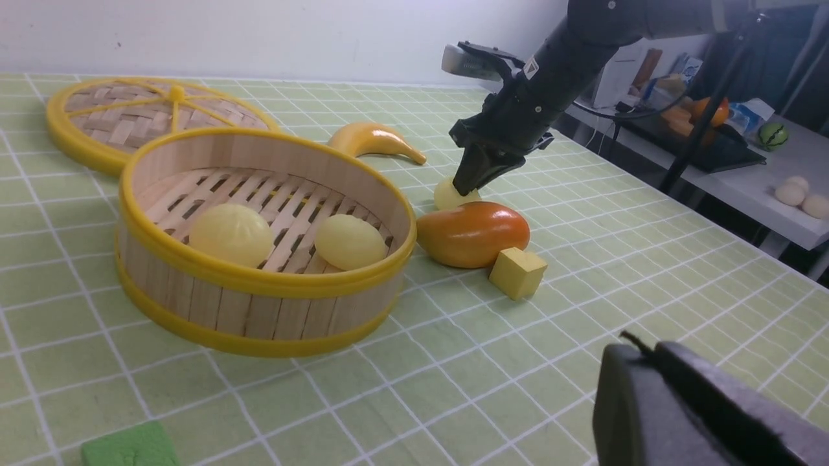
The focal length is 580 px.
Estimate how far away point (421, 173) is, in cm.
73.6
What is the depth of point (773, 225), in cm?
111.7
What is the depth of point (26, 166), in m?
0.491
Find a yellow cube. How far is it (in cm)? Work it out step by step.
Pixel: (516, 274)
Edge pixels: (495, 264), (540, 284)
Apparent size = sqrt((540 - 495)^2 + (284 - 264)^2) = 49 px
Actual size: about 4.7 cm
Depth = focal length * actual size / apparent size = 580 * 4.7 / 49 = 55.6 cm
